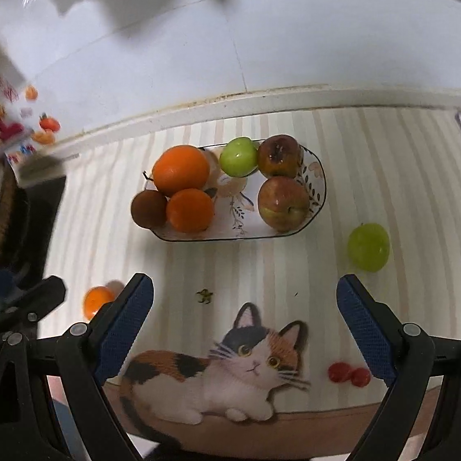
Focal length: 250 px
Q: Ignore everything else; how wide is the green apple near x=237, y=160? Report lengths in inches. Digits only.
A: 2.1
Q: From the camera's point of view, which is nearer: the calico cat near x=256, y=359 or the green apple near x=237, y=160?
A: calico cat
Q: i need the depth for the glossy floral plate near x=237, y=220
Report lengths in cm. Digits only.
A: 35.5
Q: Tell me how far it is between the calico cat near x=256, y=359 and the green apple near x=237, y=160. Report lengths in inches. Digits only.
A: 10.3
